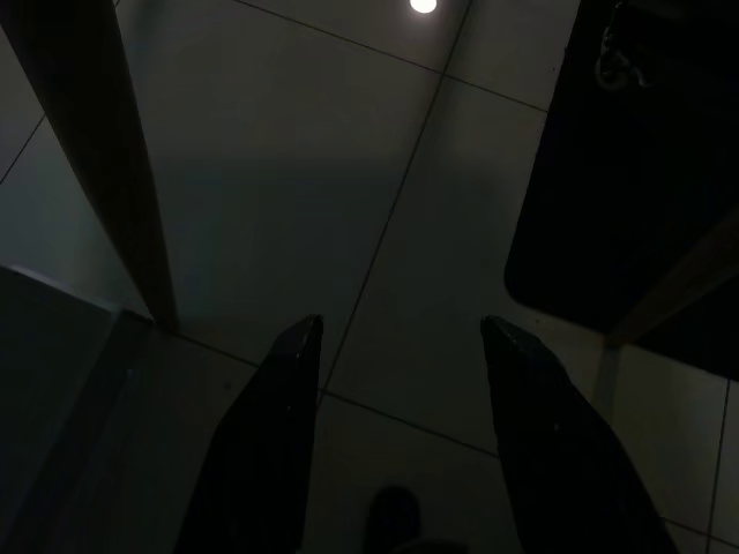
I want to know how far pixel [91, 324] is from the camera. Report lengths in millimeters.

Roughly 553 millimeters.

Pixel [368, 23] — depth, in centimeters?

Roughly 87.7 centimeters from the viewpoint.

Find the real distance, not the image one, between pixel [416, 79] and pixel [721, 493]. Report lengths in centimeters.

My estimate is 82.8 centimeters.

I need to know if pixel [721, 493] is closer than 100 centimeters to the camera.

Yep

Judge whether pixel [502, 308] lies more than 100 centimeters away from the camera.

Nope

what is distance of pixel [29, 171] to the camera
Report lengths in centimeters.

I'd estimate 75.8 centimeters.

